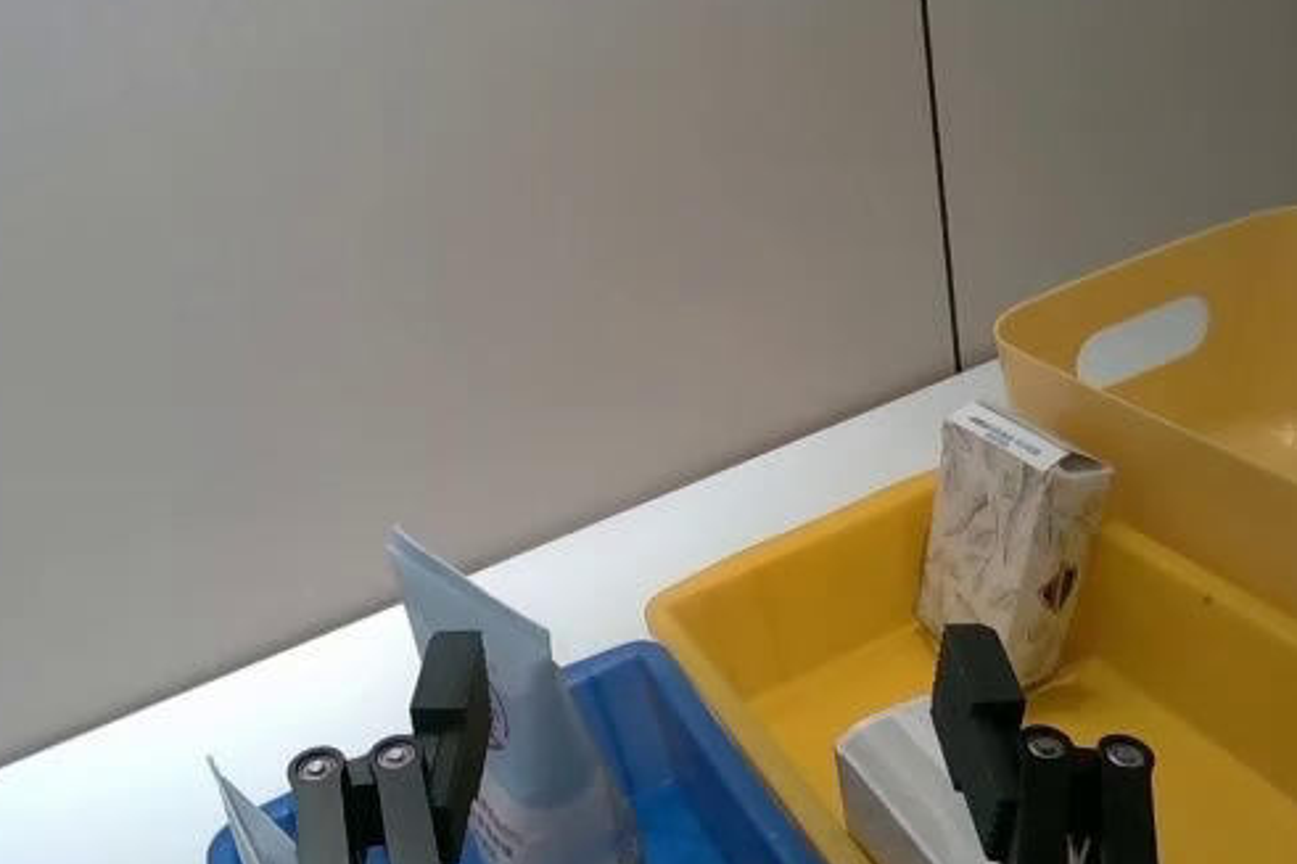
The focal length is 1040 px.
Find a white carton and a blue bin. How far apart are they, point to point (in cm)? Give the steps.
White carton: at (1015, 513), depth ≈ 40.2 cm
Blue bin: at (640, 706), depth ≈ 41.4 cm
Difference across the image ≈ 16.4 cm
Depth difference = 41.4 - 40.2 = 1.2 cm
Distance = √(difference across the image² + depth difference²) = √(16.4² + 1.2²) = 16.4 cm
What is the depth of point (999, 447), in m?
0.403
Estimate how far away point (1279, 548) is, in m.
0.345
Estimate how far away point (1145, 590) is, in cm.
40.1
